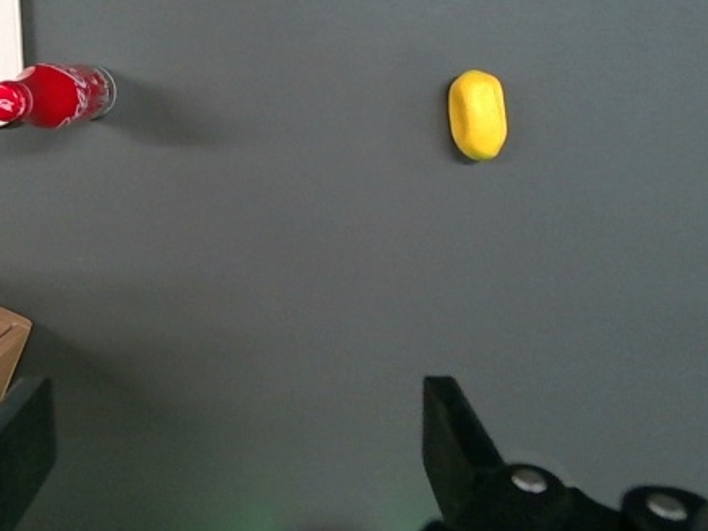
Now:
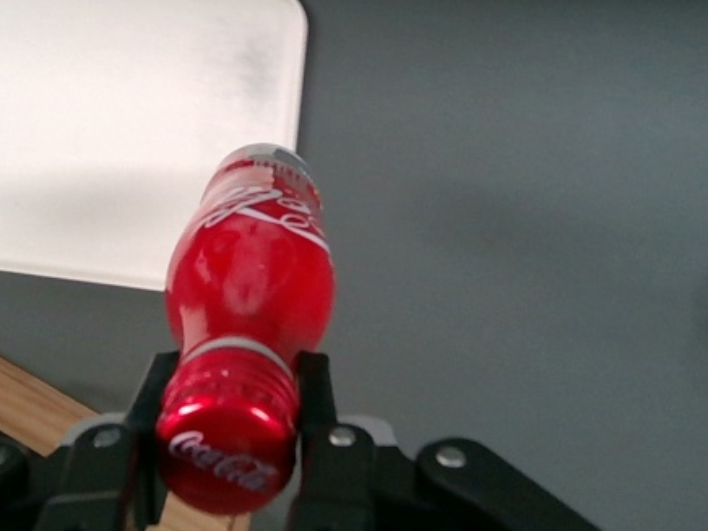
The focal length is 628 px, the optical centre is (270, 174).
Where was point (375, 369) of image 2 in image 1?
[123, 179]
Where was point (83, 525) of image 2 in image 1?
on the gripper
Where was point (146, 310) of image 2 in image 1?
out of view
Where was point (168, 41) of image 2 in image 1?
out of view
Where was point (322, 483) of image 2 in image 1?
on the gripper
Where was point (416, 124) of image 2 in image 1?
out of view
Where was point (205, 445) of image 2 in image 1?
moved
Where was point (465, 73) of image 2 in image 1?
out of view
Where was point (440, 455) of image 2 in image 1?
on the gripper
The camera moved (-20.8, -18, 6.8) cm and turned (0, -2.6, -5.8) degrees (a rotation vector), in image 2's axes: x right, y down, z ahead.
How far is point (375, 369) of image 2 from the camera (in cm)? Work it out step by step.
In image 1: (123, 179)
Lens distortion: small
Without the rotation = (123, 179) rotated by (0, 2.6, 5.8) degrees = (153, 166)
Parallax in x = 153 - 375 = -222 px
Pixels from centre = 153 - 270 = -117 px
Depth = (focal length · move right - pixels from centre · move ahead) / parallax = (628 · (-20.8) - (-117) · 6.8) / (-222) = (-13062.4 - (-795.6)) / (-222) = -12266.8 / (-222) = 55.3 cm
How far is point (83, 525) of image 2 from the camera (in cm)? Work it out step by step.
In image 1: it moves with the camera, so can't triangulate
Estimated depth ≈ 8.0 cm
